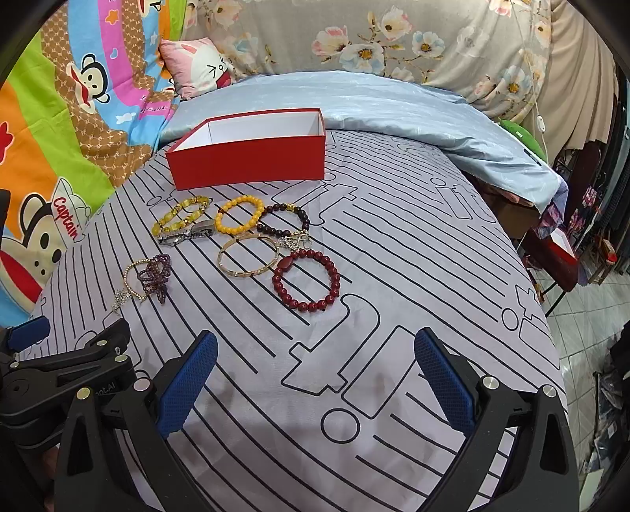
Q: Say which is nearer to the lens: the seemingly empty red box near (252, 158) or the surface at (344, 73).
A: seemingly empty red box near (252, 158)
Q: Say which is nearer to the lens: the surface at (169, 243) or the surface at (348, 314).
A: surface at (348, 314)
Q: Say which is nearer to the lens: the surface at (201, 125) or the surface at (495, 146).
A: surface at (201, 125)
Q: Say which is nearer to the lens: the surface at (329, 175) or the surface at (310, 462).
A: surface at (310, 462)
Q: In three-dimensional space, how far apart are the surface at (201, 125) and the seemingly empty red box near (252, 158)? I need it in mm. Digits only.
A: 200
